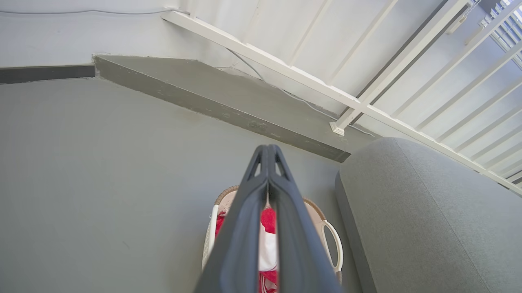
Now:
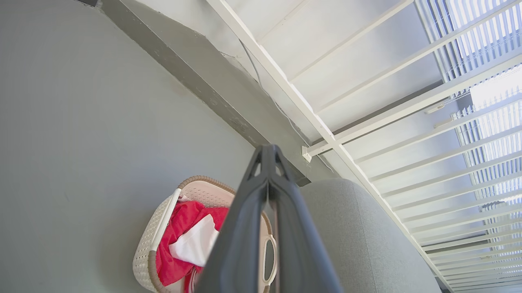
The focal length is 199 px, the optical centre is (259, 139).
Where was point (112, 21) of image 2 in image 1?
[114, 82]
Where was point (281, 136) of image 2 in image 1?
[304, 121]
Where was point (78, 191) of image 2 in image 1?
[135, 236]
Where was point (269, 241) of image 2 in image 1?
[325, 226]
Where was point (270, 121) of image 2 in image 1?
[286, 111]
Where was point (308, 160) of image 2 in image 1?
[341, 134]
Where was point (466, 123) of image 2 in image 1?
[501, 23]
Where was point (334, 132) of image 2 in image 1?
[358, 95]
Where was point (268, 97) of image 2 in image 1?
[277, 89]
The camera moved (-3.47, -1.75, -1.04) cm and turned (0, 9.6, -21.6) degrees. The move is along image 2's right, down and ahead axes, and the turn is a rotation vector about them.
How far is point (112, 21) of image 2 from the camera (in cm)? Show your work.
In image 1: (114, 82)
Lens distortion: too large to triangulate
Depth ~ 58.4 cm
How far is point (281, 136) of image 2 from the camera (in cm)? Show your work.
In image 1: (304, 121)
Lens distortion: small
Without the rotation = (304, 121) rotated by (0, -9.6, 21.6) degrees = (274, 133)
Disparity in x = 274 - 281 = -7 px, too small to triangulate
Depth ~ 94.4 cm
